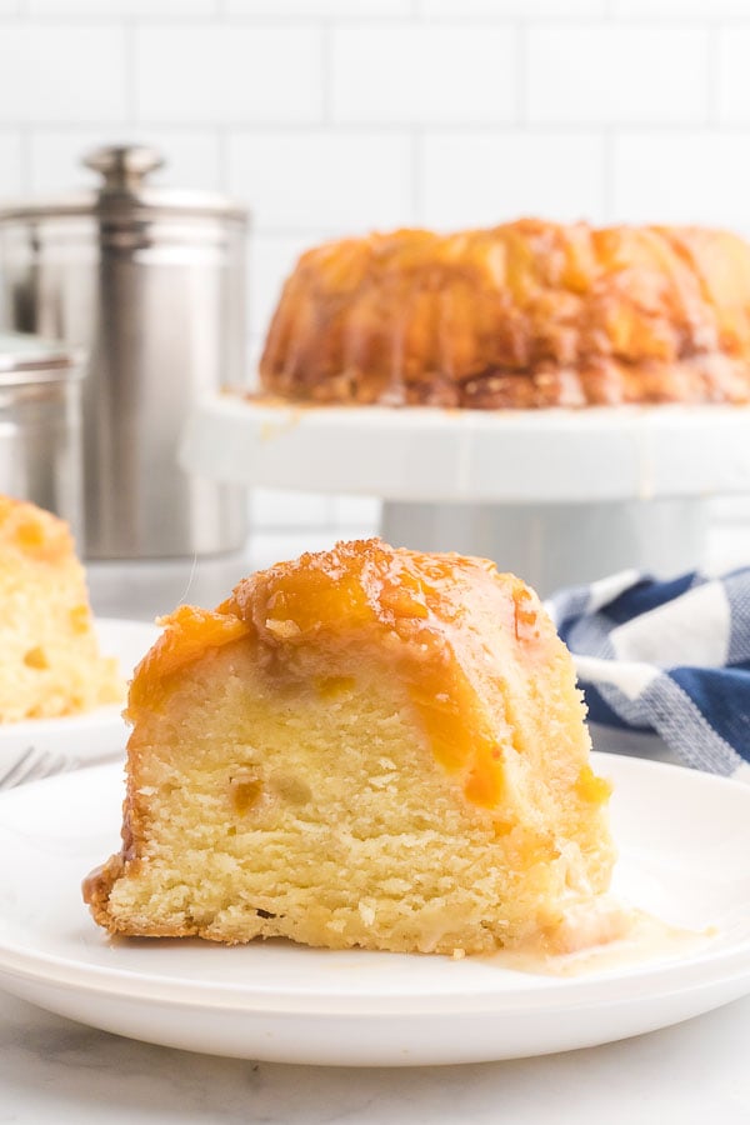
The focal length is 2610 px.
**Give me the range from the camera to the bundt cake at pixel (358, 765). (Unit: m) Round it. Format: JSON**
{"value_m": 0.58}

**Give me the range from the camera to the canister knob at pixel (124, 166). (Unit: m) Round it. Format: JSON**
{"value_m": 1.14}

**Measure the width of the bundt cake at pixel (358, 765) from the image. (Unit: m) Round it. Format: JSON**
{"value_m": 0.09}

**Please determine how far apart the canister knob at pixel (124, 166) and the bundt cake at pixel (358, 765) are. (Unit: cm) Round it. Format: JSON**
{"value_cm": 61}

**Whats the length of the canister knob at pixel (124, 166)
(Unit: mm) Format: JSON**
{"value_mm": 33}

